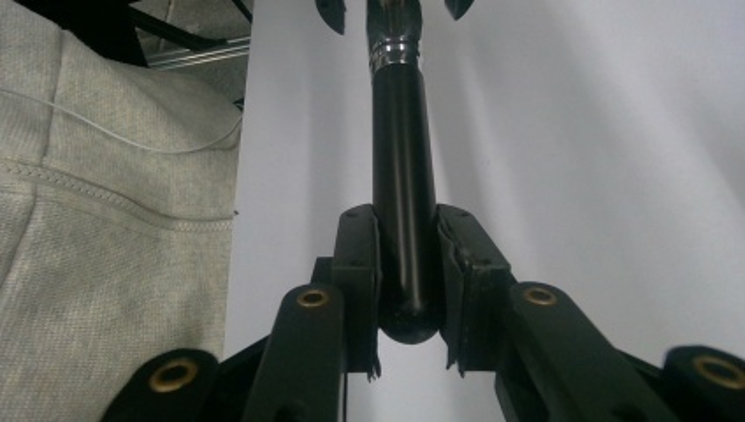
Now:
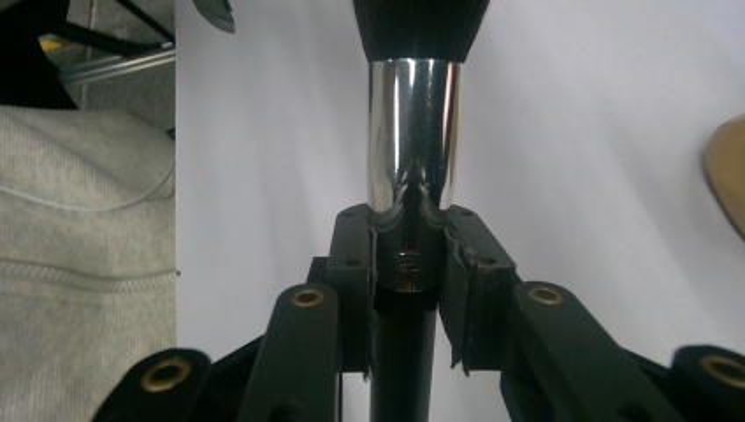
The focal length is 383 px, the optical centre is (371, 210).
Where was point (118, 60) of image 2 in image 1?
[187, 53]
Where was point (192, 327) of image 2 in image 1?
[244, 267]
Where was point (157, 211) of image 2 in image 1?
[217, 162]
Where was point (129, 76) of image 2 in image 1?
[195, 68]
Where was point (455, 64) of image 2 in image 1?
moved
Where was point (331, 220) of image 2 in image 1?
hidden
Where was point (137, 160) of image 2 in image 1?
[204, 116]
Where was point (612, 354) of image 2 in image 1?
on the gripper
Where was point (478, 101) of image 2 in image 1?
[556, 69]
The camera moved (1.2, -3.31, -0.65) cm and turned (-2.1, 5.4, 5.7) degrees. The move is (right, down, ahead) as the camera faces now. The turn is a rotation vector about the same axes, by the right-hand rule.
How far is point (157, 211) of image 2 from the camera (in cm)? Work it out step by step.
In image 1: (217, 162)
Lens distortion: small
With the camera's turn undone = (217, 162) rotated by (2.1, -5.4, -5.7) degrees = (167, 163)
Shift in y = 163 - 211 = -48 px
Pixels from centre = 163 - 210 = -47 px
Depth = (focal length * move down - pixels from centre * move ahead) / shift = (383 * (-3.31) - (-47) * (-0.65)) / (-48) = (-1267.73 - 30.55) / (-48) = -1298.28 / (-48) = 27.0 cm
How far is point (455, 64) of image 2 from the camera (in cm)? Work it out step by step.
In image 1: it moved, so can't triangulate
Depth ≈ 7.6 cm
